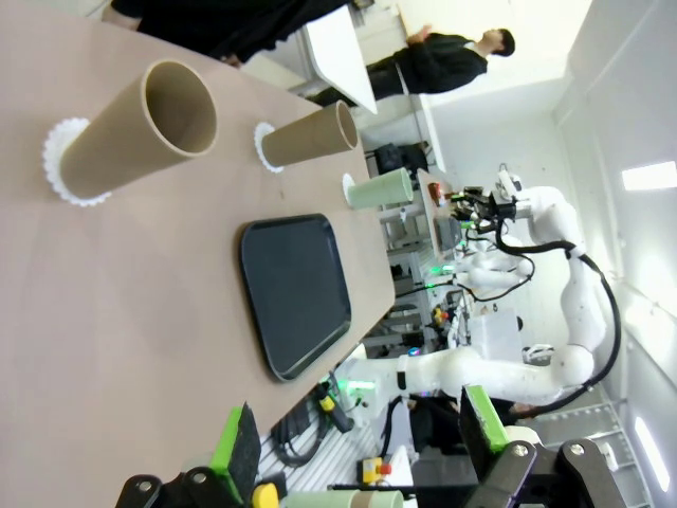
Operator: How far does the camera sit from the point at 381,48?
Robot: 412cm
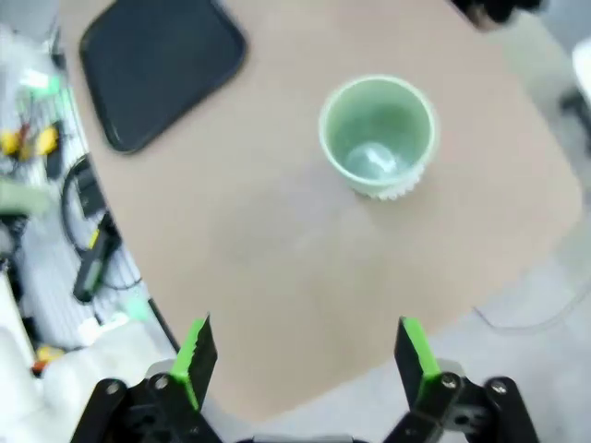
Operator: How far does the camera sit from the point at 165,62?
Robot: 45cm
